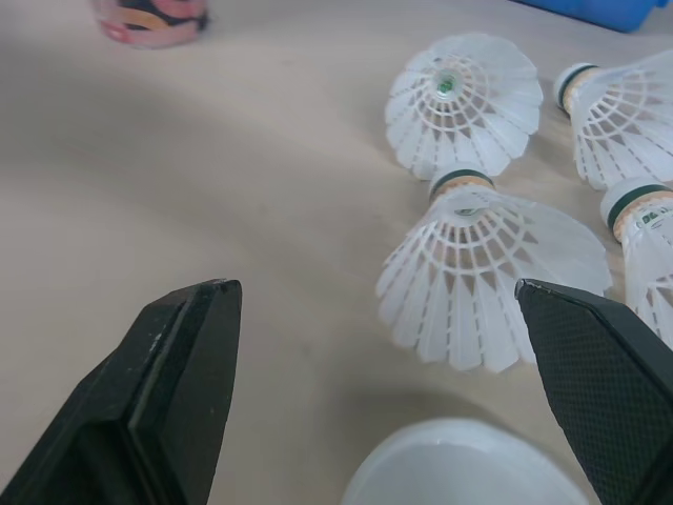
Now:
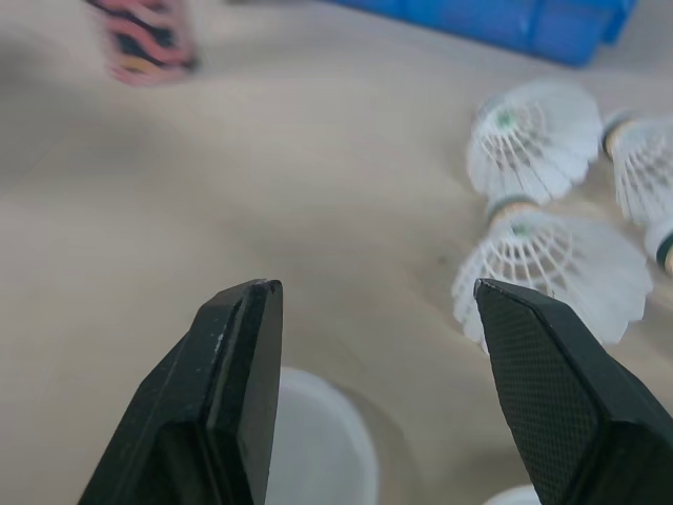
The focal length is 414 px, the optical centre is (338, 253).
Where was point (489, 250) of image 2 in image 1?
moved
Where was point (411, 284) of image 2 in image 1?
hidden
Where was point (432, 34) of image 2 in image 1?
out of view
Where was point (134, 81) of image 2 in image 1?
[137, 42]
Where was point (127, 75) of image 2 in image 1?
[128, 33]
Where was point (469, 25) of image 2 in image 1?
out of view
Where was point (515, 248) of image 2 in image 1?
moved
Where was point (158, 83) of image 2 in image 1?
[167, 45]
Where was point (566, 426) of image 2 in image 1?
on the gripper
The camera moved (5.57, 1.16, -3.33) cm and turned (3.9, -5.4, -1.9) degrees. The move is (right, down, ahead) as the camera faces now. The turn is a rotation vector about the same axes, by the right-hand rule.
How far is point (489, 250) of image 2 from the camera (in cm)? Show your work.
In image 1: it moved, so can't triangulate
Estimated depth ~ 17.5 cm
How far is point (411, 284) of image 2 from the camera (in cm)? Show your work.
In image 1: hidden, so can't triangulate
Estimated depth ~ 18.8 cm
